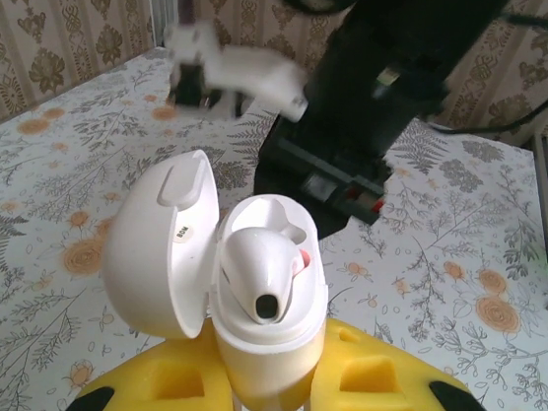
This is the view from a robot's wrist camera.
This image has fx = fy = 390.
Can you tell how far the open charging case @ <265, 329> is from the camera? about 6.0 cm
between the point at <270, 93> and the point at <114, 143> which is further from camera the point at <114, 143>
how far the open charging case @ <265, 329> from the point at <178, 65> about 16.8 cm
I want to know how far the point at <463, 119> is from the camera. about 67.4 cm
How far into the scene is the point at <413, 187>, counting from the camera? about 50.3 cm
Tell me the distance from the viewpoint to the point at <207, 50>. about 19.3 cm
what depth is the point at <376, 191> at about 18.3 cm
